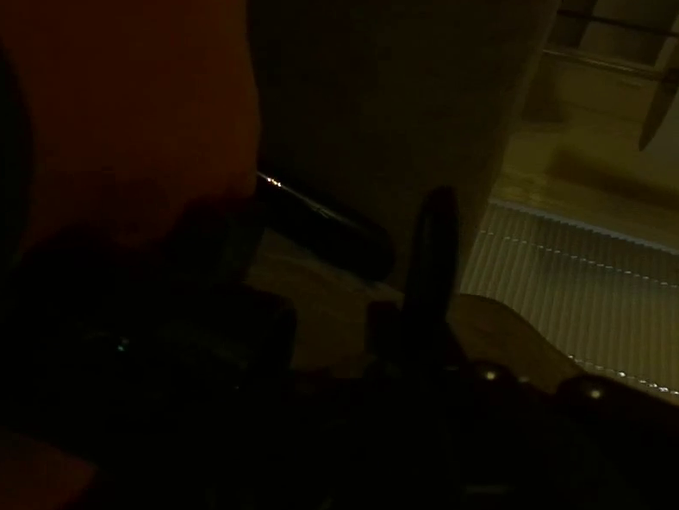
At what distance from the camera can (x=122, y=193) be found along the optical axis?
238mm

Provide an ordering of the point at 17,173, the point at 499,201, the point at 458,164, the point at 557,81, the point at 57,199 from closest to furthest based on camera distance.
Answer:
1. the point at 17,173
2. the point at 57,199
3. the point at 458,164
4. the point at 499,201
5. the point at 557,81

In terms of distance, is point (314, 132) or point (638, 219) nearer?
point (314, 132)

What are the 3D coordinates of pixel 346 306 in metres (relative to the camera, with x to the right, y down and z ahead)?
(0.005, 0.039, 0.481)

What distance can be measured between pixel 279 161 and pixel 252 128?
5.40 inches

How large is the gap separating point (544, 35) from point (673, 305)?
962 mm

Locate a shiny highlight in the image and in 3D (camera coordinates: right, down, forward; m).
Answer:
[273, 180], at (-0.052, -0.058, 0.494)

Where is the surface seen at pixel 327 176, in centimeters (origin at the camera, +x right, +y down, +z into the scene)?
(-1.0, -6.2, 50.5)

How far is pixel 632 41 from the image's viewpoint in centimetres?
172.1

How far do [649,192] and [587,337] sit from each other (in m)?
0.48

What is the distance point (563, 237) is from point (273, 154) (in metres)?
1.05

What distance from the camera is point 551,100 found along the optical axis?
1.78 m

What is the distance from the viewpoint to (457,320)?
60.1 cm

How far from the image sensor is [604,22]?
173.7 centimetres

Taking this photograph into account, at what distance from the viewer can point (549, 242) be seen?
139.3cm

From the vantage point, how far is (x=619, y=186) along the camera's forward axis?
1.52 metres

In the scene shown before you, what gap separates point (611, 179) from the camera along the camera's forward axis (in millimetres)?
1543

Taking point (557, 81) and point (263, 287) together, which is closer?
point (263, 287)
